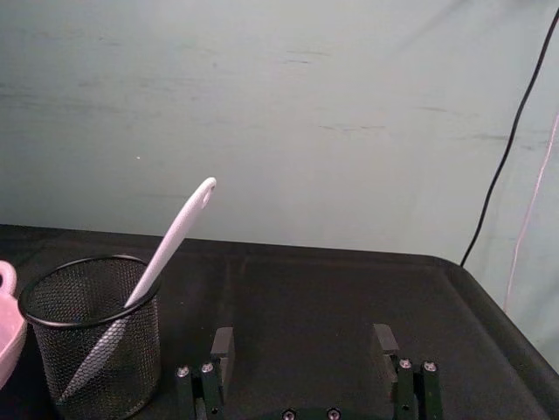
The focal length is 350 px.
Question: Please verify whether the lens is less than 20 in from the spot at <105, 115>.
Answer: Nope.

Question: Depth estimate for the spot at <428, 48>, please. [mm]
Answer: About 698 mm.

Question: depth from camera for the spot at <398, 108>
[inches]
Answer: About 29.4 in.

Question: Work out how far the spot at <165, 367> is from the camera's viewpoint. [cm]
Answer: About 31.8 cm.

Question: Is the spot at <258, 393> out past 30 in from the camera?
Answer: Nope.

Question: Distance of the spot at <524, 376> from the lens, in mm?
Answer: About 333 mm.

